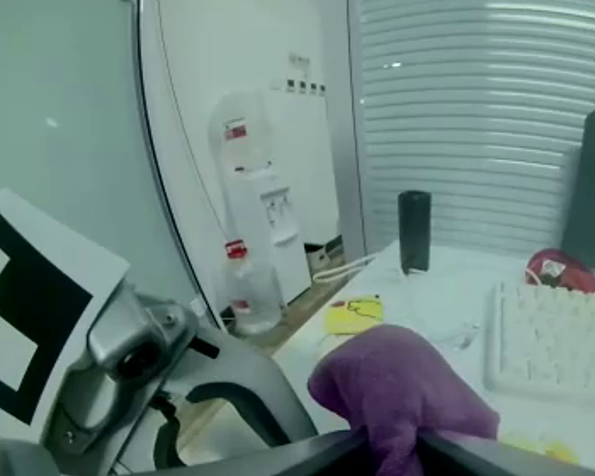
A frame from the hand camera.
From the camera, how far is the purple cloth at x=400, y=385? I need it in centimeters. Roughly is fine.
approximately 9 cm
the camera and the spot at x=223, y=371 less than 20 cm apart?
yes
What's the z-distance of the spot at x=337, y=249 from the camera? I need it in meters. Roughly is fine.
approximately 2.29 m
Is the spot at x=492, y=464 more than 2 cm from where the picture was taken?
yes
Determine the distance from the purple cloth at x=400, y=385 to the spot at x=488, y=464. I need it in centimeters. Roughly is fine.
approximately 5 cm
